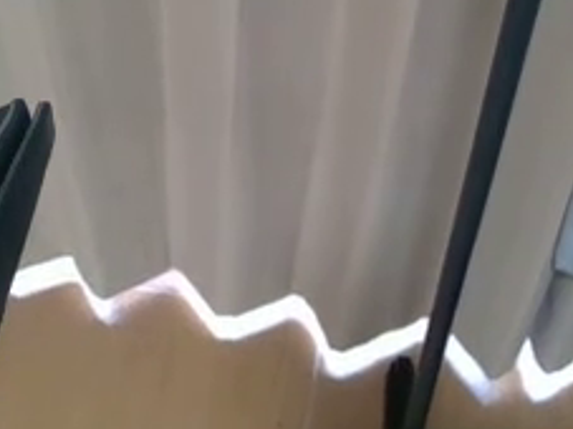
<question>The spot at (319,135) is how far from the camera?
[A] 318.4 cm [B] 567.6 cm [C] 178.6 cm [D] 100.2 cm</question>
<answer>[D]</answer>
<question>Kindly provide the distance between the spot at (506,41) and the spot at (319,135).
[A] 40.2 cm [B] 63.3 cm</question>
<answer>[A]</answer>
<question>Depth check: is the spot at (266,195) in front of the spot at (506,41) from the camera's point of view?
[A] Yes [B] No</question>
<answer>[B]</answer>
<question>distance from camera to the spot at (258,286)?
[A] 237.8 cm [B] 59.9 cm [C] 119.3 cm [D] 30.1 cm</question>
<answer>[C]</answer>
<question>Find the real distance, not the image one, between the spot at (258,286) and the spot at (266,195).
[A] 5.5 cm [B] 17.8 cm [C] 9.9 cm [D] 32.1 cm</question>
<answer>[B]</answer>
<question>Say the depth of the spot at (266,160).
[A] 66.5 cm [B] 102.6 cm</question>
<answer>[B]</answer>
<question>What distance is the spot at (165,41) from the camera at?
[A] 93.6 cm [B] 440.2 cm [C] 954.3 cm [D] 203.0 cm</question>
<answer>[A]</answer>
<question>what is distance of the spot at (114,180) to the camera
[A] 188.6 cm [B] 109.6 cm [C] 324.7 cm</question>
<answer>[B]</answer>
